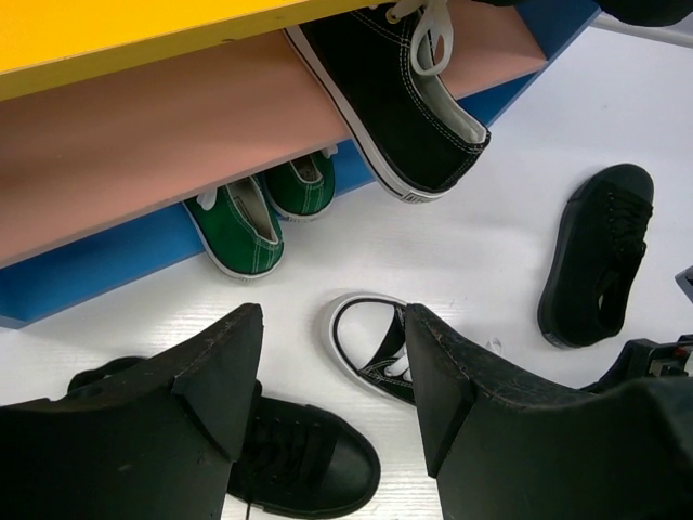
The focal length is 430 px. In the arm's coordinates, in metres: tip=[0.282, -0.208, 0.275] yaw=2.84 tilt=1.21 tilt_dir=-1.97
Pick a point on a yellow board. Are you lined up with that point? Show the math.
Yellow board: at (56, 42)
Where the gripper would land, going straight down: (275, 367)
Gap right in the picture ≈ -0.099 m
Gap up in the picture ≈ 0.085 m
Picture right, in the arm's axes = (cos(yaw), sin(yaw)) = (cos(2.84), sin(2.84)) = (-0.955, 0.297)
Picture up, in the arm's axes = (-sin(yaw), cos(yaw)) = (-0.297, -0.955)
Move = gap right · picture right + gap up · picture up = -0.099 · (-0.955, 0.297) + 0.085 · (-0.297, -0.955) = (0.069, -0.111) m
New position = tip + move = (0.282, -0.208) + (0.069, -0.111) = (0.351, -0.319) m
Length of the move = √(0.069² + (-0.111)²) = 0.131 m
Lined up (within 0.02 m)? 0.131 ≥ 0.02, so no
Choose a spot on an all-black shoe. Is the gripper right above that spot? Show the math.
All-black shoe: at (306, 466)
Where the gripper would land, going straight down: (275, 367)
Gap right in the picture ≈ 0.025 m
Gap up in the picture ≈ -0.079 m
Picture right, in the arm's axes = (cos(yaw), sin(yaw)) = (cos(2.84), sin(2.84)) = (-0.955, 0.297)
Picture up, in the arm's axes = (-sin(yaw), cos(yaw)) = (-0.297, -0.955)
Move = gap right · picture right + gap up · picture up = 0.025 · (-0.955, 0.297) + (-0.079) · (-0.297, -0.955) = (0.000, 0.083) m
New position = tip + move = (0.282, -0.208) + (0.000, 0.083) = (0.282, -0.125) m
Length of the move = √(0.000² + 0.083²) = 0.083 m
Lined up (within 0.02 m)? 0.083 ≥ 0.02, so no
